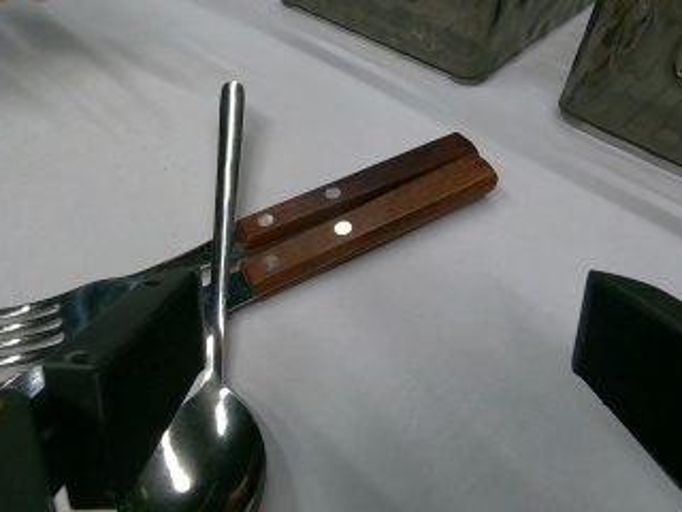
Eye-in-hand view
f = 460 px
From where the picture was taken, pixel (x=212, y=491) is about 10.5 cm away.
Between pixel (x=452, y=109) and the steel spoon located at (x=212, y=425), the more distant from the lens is pixel (x=452, y=109).
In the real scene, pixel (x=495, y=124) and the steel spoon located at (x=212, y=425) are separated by 16.7 cm, point to point.
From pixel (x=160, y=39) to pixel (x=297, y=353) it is 22.3 cm.
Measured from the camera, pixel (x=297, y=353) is 14.2 cm away.
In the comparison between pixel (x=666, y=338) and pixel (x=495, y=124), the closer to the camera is pixel (x=666, y=338).
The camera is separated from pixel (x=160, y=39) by 27.1 cm.
